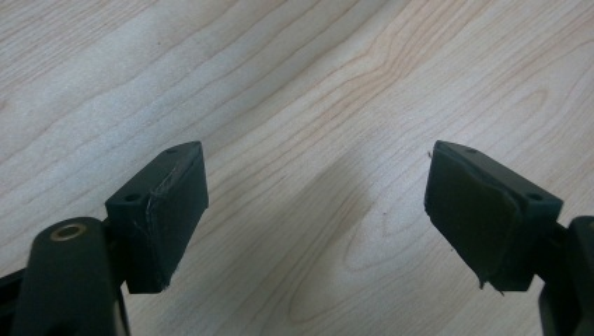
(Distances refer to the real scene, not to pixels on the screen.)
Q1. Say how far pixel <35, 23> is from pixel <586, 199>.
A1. 9.6 inches

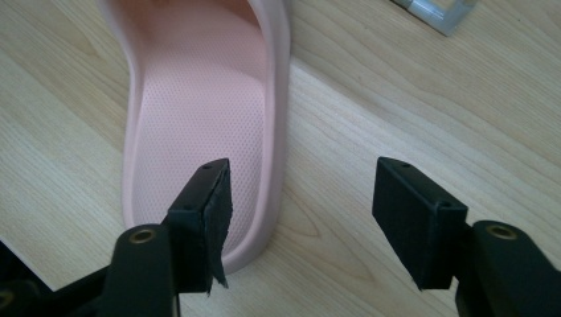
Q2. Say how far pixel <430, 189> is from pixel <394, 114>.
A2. 5.0 inches

